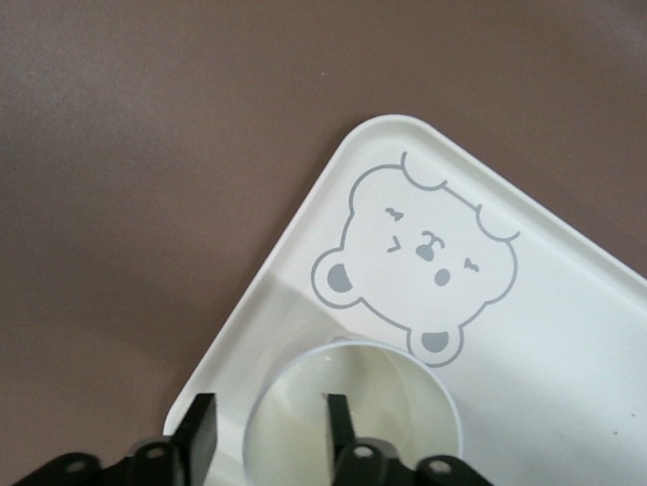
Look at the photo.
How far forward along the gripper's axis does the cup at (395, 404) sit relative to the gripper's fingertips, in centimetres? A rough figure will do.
Around 4 centimetres forward.
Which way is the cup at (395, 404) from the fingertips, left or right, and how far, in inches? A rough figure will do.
About 2 inches right.
